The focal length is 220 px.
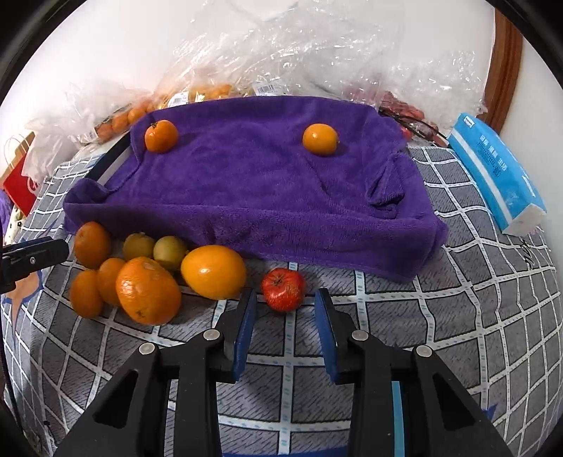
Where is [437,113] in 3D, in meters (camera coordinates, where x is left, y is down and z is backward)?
(-0.271, -0.225, -0.268)

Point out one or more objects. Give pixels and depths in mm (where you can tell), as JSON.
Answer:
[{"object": "orange", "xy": [161, 136], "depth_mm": 198}, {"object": "glossy yellow-orange fruit", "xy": [214, 271], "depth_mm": 109}, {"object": "blue tissue pack", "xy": [495, 172]}, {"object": "grey checked cloth", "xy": [440, 316], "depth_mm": 105}, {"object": "purple towel", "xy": [260, 196], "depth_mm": 168}, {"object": "small red fruit", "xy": [283, 288], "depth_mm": 111}]

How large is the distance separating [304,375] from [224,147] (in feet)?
0.72

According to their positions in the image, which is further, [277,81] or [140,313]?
[277,81]

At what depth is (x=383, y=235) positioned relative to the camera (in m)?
0.11

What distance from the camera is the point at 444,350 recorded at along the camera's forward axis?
0.09 m

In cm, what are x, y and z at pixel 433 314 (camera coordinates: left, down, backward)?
(-9.2, 4.7, -10.7)

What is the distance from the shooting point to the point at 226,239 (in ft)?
0.41

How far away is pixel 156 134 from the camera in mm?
195

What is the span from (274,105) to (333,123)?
0.08 m

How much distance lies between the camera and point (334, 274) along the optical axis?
131 millimetres

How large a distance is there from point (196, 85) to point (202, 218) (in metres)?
0.32

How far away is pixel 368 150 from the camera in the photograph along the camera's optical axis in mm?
191

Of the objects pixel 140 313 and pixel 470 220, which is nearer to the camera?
pixel 140 313

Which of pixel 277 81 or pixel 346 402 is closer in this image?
pixel 346 402

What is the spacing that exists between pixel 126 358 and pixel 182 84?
0.40m

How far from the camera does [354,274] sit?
130mm

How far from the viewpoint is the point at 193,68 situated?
0.843ft
